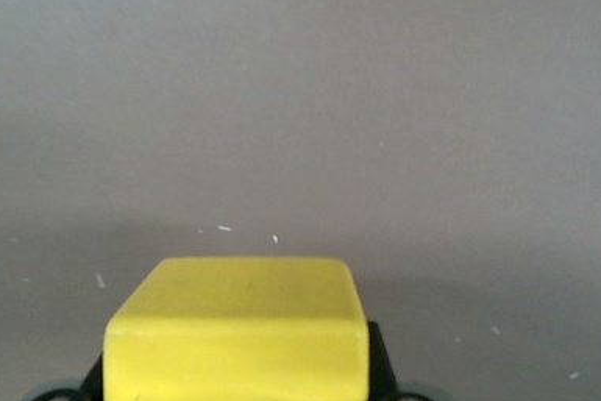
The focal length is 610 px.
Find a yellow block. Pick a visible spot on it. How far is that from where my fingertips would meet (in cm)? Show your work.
Where the fingertips would meet: at (254, 354), depth ≈ 16.4 cm
Yellow block: at (236, 354), depth ≈ 11.2 cm
Ahead = object depth - fingertip depth = 11.2 - 16.4 = -5.2 cm
Right of the fingertips ≈ 0.0 cm
Down from the fingertips ≈ -1.9 cm
Total distance = sqrt(ahead^2 + right^2 + down^2) = sqrt((-5.2)^2 + 0.0^2 + (-1.9)^2) = 5.5 cm
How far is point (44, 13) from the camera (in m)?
0.237
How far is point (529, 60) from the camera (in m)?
0.234
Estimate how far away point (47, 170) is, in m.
0.240
